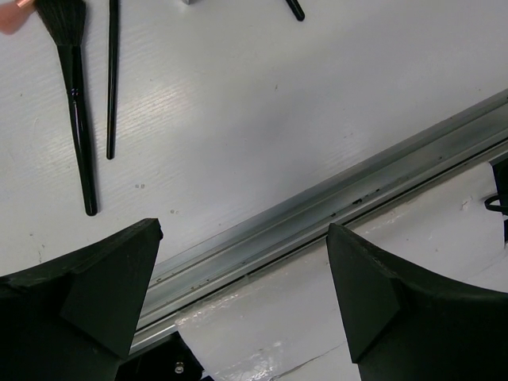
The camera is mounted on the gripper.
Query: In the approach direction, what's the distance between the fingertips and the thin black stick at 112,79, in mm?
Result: 169 millimetres
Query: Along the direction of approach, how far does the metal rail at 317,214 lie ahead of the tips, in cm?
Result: 12.8 centimetres
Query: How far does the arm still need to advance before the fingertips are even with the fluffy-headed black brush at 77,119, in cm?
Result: 14.0 centimetres
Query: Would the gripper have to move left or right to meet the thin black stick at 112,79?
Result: Left
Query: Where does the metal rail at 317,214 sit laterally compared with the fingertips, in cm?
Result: Right: 7.8 centimetres
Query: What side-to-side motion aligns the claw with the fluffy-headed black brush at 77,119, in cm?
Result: Left: 15.1 centimetres
